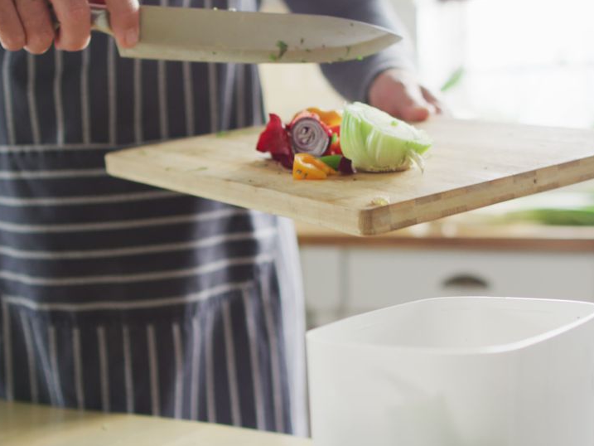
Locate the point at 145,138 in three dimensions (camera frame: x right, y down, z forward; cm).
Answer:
(-18, -10, 106)

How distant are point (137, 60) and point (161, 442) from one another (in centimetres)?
47

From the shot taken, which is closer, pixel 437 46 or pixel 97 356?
pixel 97 356

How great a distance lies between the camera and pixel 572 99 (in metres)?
2.69

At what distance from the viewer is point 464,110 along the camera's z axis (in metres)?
2.74

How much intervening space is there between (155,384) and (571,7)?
2.08 meters

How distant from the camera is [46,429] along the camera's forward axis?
86 cm

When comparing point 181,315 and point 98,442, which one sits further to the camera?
point 181,315

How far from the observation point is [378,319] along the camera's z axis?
628mm

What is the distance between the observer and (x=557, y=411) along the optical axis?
22.3 inches

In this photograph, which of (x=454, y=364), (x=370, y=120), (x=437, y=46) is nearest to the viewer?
(x=454, y=364)

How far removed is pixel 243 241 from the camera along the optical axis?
43.3 inches

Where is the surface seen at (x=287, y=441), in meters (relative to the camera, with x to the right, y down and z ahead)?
(-0.01, 0.20, 0.80)

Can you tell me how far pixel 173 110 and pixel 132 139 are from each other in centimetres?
6

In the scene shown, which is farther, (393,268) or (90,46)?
(393,268)

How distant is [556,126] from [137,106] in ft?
1.57

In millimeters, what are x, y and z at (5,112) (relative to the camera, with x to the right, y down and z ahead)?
(-350, -133, 1046)

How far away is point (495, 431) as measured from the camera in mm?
541

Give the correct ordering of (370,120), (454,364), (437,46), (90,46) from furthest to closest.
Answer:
(437,46), (90,46), (370,120), (454,364)

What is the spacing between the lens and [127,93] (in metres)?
1.05

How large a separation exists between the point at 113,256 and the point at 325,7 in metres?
0.45

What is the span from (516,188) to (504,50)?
2159mm

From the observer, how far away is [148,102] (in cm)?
106
